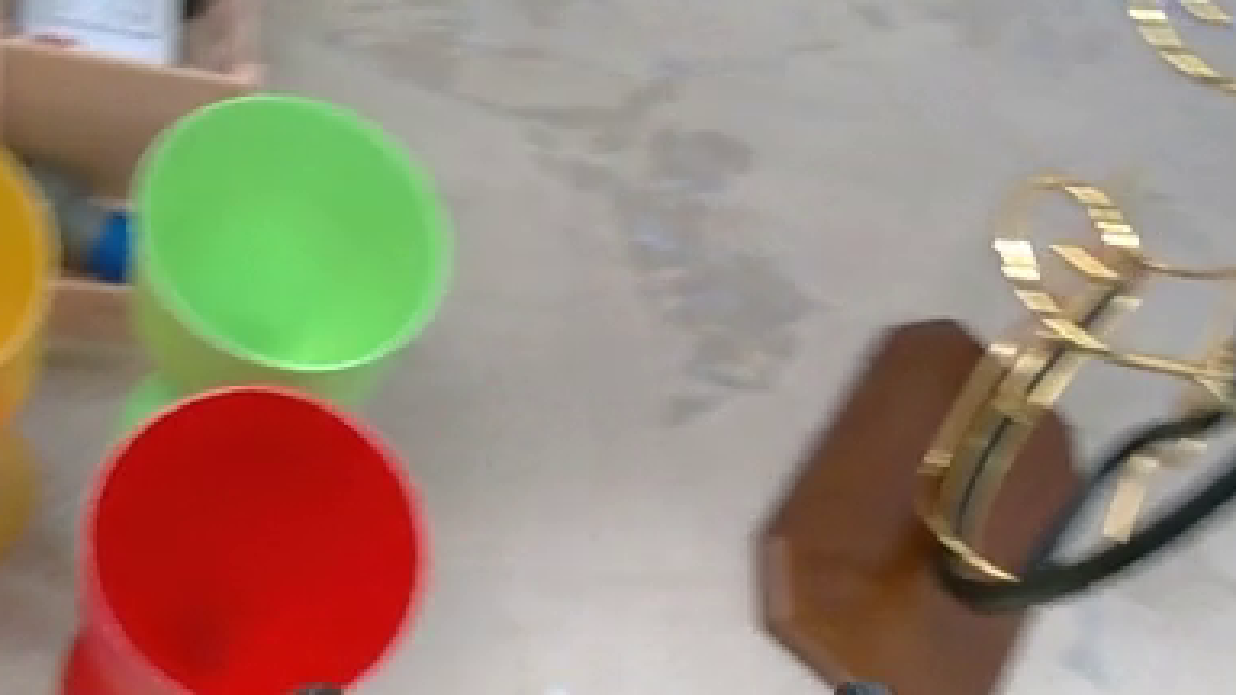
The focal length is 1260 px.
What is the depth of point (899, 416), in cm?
61.5
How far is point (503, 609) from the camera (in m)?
0.51
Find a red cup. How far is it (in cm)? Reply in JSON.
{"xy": [249, 529], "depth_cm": 36.6}
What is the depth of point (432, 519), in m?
0.51
